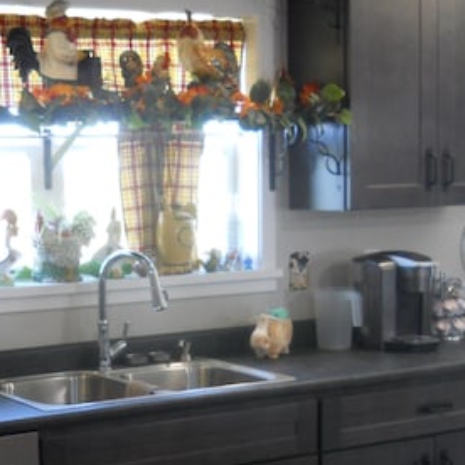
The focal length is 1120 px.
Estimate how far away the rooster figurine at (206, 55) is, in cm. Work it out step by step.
Edge pixels: (178, 36), (238, 88)
Actual size ~ 24.8 cm
Size in pixels = sqrt((238 - 178)**2 + (88 - 36)**2) = 79 px
Depth = focal length * actual size / size in pixels = 1120 * 24.8 / 79 = 351.6 cm
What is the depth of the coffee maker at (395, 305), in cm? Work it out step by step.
Edge pixels: (394, 250), (394, 346)
Actual size ~ 32.2 cm
Size in pixels = 346 - 250 = 96 px
Depth = focal length * actual size / size in pixels = 1120 * 32.2 / 96 = 375.7 cm
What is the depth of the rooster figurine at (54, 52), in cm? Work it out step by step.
Edge pixels: (47, 5), (98, 92)
Actual size ~ 30.1 cm
Size in pixels = sqrt((98 - 47)**2 + (92 - 5)**2) = 101 px
Depth = focal length * actual size / size in pixels = 1120 * 30.1 / 101 = 333.8 cm
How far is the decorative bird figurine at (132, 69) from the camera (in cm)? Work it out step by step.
Edge pixels: (127, 49), (136, 85)
Actual size ~ 11.5 cm
Size in pixels = sqrt((136 - 127)**2 + (85 - 49)**2) = 37 px
Depth = focal length * actual size / size in pixels = 1120 * 11.5 / 37 = 348.1 cm
